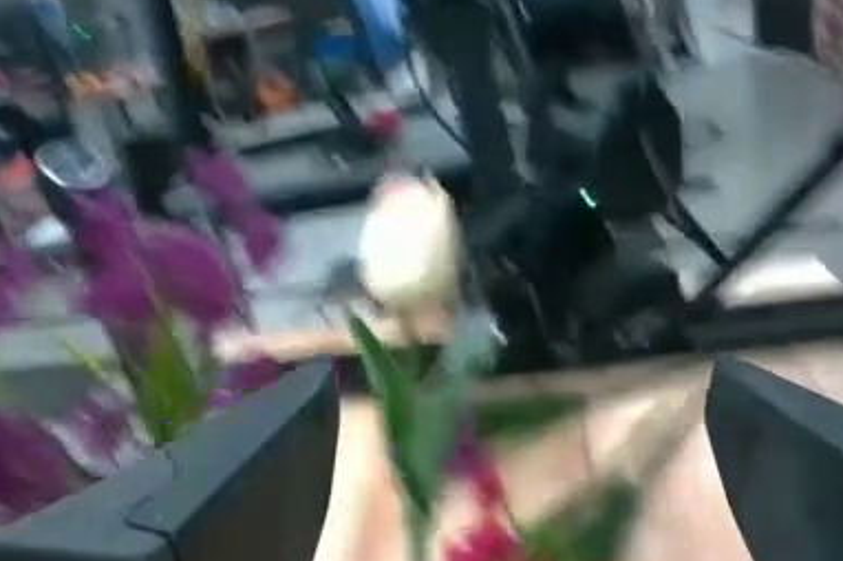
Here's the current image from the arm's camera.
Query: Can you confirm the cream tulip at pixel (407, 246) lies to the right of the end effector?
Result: No
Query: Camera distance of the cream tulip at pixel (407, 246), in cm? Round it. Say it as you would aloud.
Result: Twenty-six centimetres
